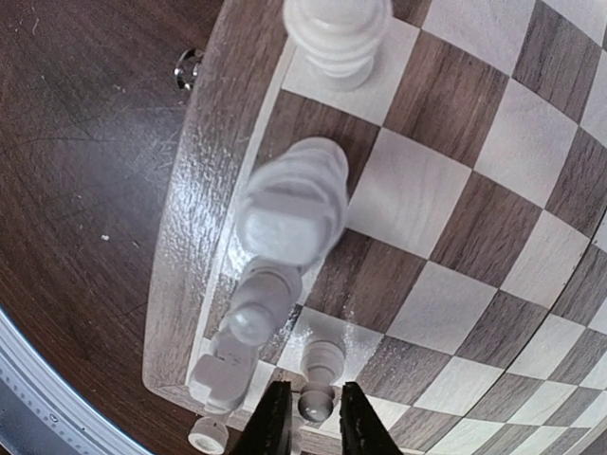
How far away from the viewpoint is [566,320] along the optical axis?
0.096m

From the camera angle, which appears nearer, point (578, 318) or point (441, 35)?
point (441, 35)

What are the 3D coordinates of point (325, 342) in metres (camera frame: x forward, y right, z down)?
(0.107, 0.006, 0.041)

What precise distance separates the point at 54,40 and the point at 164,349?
0.156 m

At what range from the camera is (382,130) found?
0.276 feet

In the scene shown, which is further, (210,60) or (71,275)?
(71,275)

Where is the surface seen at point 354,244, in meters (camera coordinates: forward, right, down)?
(0.095, 0.014, 0.006)

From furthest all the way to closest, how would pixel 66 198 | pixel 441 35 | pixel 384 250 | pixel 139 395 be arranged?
pixel 139 395 > pixel 66 198 > pixel 384 250 > pixel 441 35

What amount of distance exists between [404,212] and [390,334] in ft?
0.142

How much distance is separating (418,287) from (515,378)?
7.1 centimetres

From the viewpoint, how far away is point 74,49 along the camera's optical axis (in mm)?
105

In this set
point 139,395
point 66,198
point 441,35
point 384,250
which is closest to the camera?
point 441,35

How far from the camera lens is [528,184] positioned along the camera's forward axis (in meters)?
0.083

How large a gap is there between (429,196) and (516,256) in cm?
3.8

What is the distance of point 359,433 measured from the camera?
0.063 meters

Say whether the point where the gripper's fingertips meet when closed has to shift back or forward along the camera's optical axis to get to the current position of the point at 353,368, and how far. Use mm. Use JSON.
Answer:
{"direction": "forward", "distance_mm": 18}

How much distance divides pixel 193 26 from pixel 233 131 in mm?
54

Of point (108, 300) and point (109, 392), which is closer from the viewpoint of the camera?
point (108, 300)

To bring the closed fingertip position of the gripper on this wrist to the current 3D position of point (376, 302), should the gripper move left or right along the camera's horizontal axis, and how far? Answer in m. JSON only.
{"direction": "right", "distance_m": 0.020}

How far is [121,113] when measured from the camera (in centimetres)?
11.4

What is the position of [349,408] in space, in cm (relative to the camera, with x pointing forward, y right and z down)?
(7.5, 1.1, 4.8)

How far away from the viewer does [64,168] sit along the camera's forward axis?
0.124 metres

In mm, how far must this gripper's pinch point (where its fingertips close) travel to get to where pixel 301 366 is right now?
15

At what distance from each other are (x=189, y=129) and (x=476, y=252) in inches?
3.79

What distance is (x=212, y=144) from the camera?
0.296 feet

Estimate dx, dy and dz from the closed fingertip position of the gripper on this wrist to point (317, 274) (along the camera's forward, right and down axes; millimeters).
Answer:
(8, 1, -39)

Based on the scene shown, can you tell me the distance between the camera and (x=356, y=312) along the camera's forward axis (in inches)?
4.04
